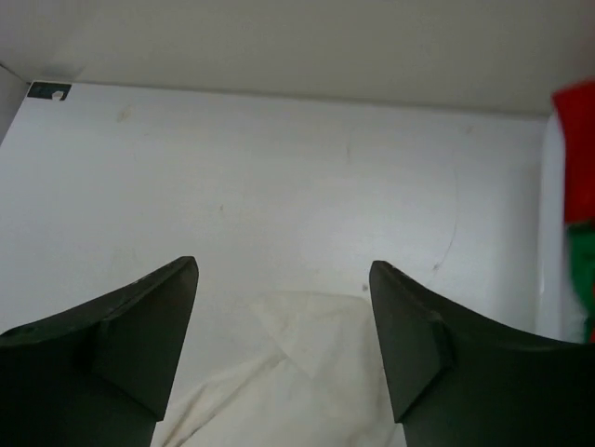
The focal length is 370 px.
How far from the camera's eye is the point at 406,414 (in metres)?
0.102

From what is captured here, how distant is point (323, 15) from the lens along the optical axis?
0.340m

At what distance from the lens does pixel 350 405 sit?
1.139 ft

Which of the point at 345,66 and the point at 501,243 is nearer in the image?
the point at 501,243

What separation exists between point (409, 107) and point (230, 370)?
1.162 feet

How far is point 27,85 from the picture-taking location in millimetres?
673

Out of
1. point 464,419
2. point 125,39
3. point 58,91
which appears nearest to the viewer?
point 464,419

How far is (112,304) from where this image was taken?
94 mm

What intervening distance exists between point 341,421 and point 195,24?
443 mm

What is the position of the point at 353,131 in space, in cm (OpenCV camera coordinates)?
(6.6, -11.4, 42.7)

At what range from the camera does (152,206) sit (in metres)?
0.498

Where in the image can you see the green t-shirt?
[583, 285]

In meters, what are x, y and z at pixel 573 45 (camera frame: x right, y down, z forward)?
(0.229, -0.153, 0.300)

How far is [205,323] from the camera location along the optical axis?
1.381ft

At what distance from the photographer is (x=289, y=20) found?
0.357m

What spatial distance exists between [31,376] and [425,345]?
0.259ft

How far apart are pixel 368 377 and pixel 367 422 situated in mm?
40

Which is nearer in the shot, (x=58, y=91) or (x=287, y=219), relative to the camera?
(x=287, y=219)
